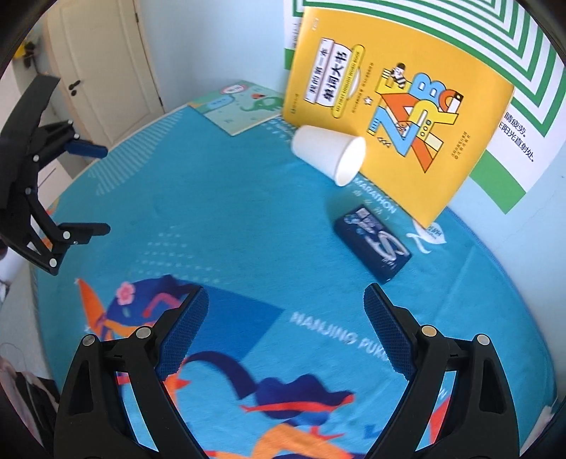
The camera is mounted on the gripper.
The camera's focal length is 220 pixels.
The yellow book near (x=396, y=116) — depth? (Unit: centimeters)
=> In this image, the depth of the yellow book near (x=396, y=116) is roughly 22.5 cm.
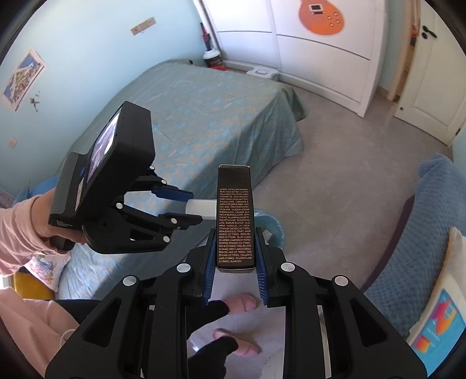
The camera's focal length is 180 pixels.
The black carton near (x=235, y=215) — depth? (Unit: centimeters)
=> In this image, the depth of the black carton near (x=235, y=215) is roughly 11.5 cm.
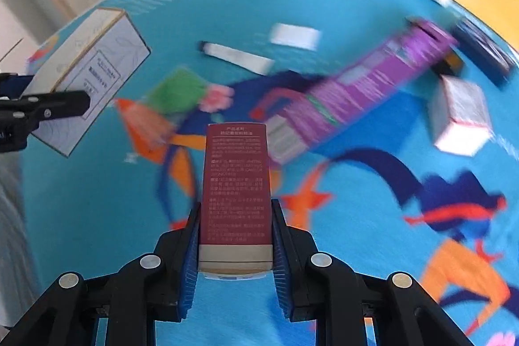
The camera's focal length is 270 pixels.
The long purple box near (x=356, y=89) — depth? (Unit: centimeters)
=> In this image, the depth of the long purple box near (x=356, y=89) is roughly 20.2 cm.
